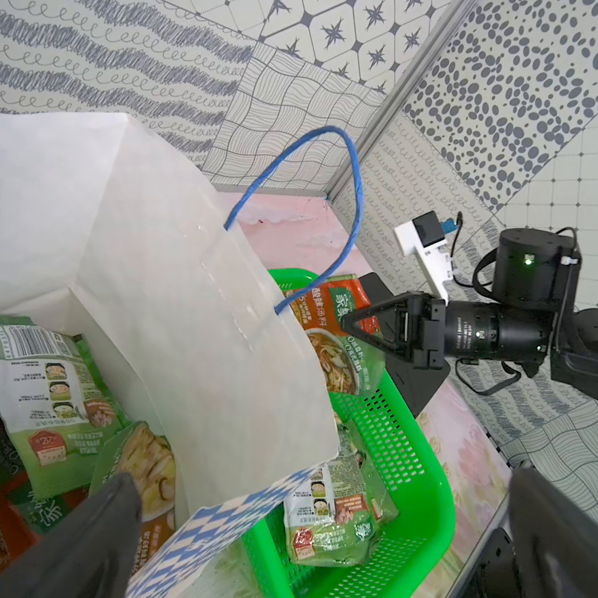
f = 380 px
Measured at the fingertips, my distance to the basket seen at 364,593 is 14.6 in.
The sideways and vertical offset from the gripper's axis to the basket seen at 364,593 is 1.5 in to the right and 13.5 in down.
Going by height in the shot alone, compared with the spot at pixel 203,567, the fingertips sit higher.
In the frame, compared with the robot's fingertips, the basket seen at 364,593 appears lower.
